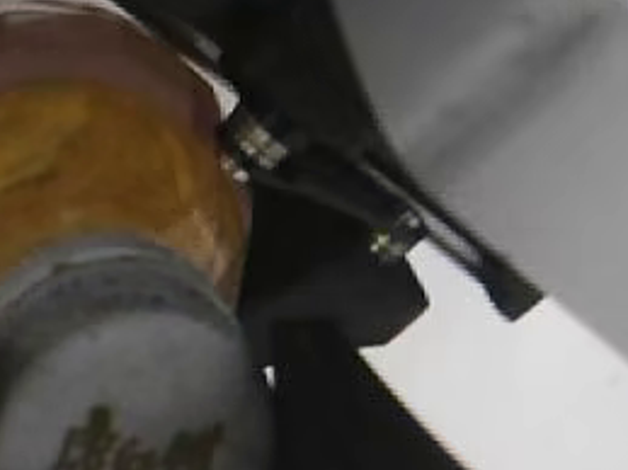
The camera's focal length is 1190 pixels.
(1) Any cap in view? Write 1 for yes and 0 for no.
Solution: 1
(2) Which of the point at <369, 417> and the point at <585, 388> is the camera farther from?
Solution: The point at <585, 388>.
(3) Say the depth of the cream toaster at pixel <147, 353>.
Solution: Not visible.
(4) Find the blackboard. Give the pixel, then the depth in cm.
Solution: Not visible.
